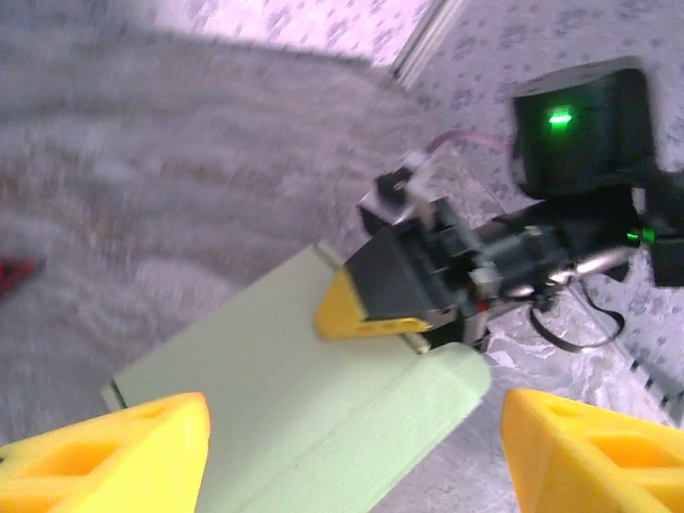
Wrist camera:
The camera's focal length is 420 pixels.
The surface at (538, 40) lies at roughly 66.2 cm from the camera.
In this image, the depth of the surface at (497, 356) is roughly 45.5 cm.
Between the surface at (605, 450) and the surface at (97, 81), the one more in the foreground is the surface at (605, 450).
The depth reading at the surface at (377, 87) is 70.4 cm.
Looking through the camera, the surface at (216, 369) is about 22.6 cm away.
